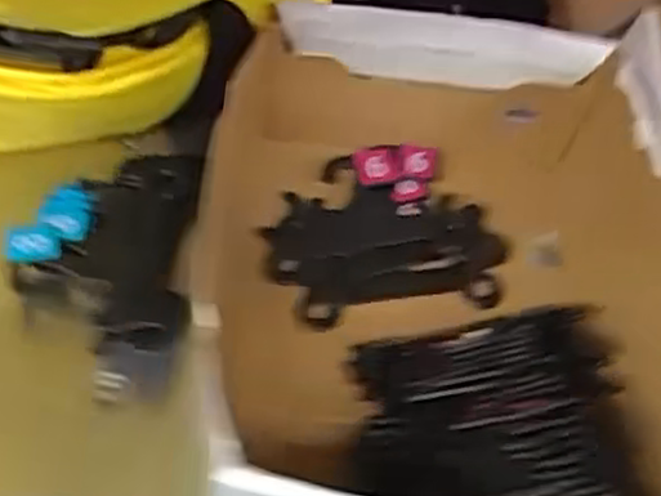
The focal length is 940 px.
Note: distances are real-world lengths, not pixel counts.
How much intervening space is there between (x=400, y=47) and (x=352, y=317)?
0.444 feet

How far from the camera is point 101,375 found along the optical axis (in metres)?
0.424

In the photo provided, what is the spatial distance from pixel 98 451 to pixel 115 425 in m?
0.021

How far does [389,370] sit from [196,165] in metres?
0.144

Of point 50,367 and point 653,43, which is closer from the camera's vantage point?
point 653,43

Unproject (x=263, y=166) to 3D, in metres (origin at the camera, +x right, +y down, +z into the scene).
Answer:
(-0.036, -0.043, 0.502)

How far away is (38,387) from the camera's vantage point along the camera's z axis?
2.083ft

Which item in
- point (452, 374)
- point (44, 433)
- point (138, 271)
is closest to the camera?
point (452, 374)

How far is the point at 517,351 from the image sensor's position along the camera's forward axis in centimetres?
39.0

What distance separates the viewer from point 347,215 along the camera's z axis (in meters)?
0.500

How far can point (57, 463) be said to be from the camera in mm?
629

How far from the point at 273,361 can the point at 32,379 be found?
260 millimetres

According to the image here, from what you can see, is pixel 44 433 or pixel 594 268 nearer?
pixel 594 268

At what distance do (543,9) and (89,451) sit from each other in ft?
3.455

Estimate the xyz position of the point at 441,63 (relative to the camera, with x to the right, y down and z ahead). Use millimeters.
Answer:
(55, -92, 478)

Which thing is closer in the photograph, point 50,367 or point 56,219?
point 56,219

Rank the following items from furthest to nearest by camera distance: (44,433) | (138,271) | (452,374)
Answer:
(44,433) → (138,271) → (452,374)

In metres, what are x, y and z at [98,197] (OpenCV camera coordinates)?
(-0.115, -0.025, 0.456)

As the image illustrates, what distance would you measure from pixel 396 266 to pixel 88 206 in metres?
0.157

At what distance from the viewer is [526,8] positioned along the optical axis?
1441 millimetres

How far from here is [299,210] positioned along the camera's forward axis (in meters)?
0.492

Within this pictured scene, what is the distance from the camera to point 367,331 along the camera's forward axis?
45.9 cm

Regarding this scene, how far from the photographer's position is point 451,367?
40.0 centimetres
